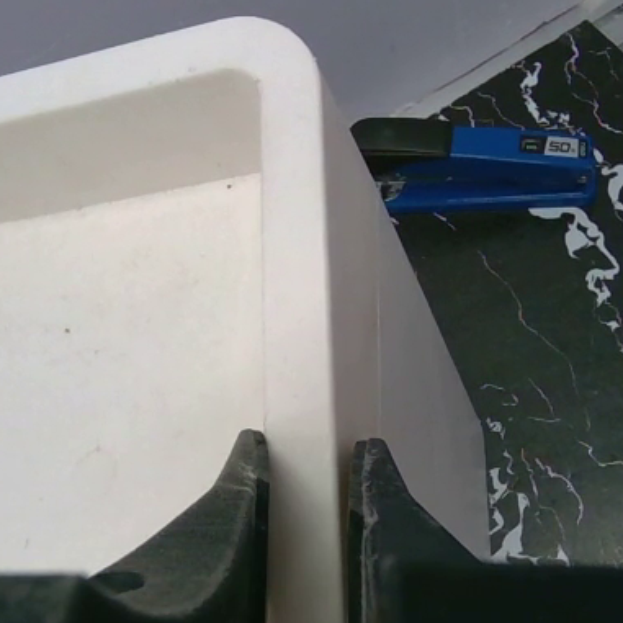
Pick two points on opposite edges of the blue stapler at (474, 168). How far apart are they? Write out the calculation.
Actual size ≈ 4.8 cm
Edge pixels: (474, 128), (474, 210)
Size in the image = 210 − 128 = 82 px
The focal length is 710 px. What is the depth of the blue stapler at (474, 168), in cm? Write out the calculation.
Distance = focal length × actual size / size in the image = 710 × 4.8 / 82 = 41.6 cm
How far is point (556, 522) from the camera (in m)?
0.37
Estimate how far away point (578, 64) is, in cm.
47.3
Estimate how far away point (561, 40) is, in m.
0.48
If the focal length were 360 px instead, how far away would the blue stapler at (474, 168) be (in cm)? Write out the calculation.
Distance = focal length × actual size / size in the image = 360 × 4.8 / 82 = 21.1 cm
